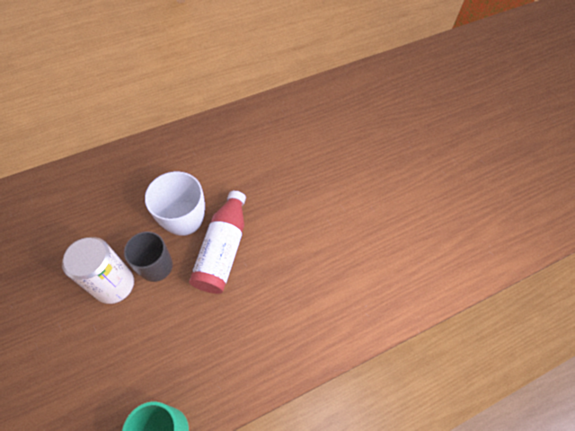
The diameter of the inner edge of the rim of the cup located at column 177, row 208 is 8.9 centimeters.
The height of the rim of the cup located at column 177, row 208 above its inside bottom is 7.9 centimeters.
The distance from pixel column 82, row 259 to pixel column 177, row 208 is 21.1 centimeters.
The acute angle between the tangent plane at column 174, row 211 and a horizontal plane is 1°.
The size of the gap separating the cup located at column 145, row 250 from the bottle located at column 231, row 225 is 4.3 centimeters.
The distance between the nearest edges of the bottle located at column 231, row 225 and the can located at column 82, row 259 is 9.7 centimeters.
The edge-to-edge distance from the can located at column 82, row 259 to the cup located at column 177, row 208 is 8.2 centimeters.
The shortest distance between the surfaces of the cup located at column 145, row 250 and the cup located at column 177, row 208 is 2.2 centimeters.
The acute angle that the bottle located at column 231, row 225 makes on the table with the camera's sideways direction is 77°.
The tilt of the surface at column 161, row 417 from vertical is 90°.
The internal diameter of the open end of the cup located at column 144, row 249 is 5.9 centimeters.
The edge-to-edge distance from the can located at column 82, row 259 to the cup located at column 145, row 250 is 0.8 centimeters.
